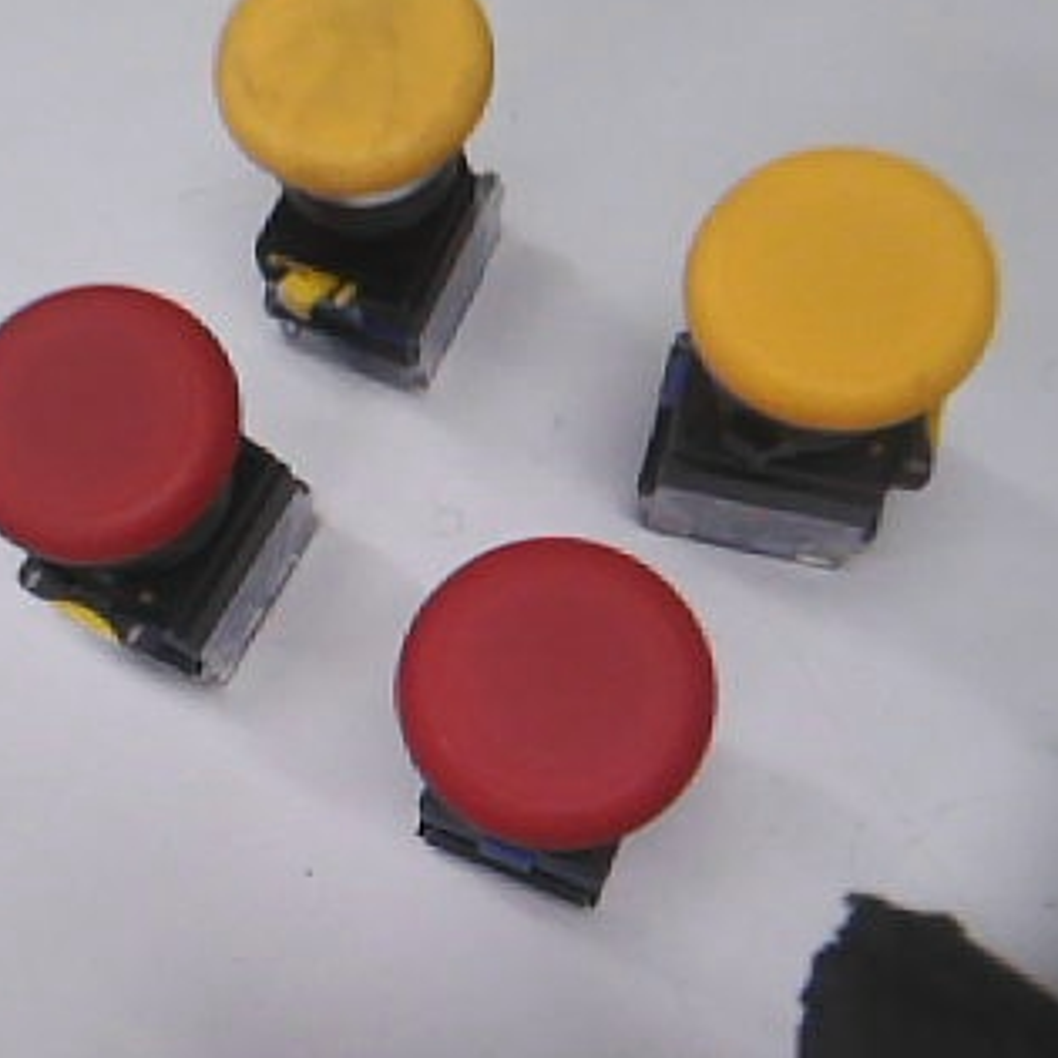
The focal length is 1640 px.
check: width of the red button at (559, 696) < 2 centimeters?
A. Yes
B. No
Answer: B
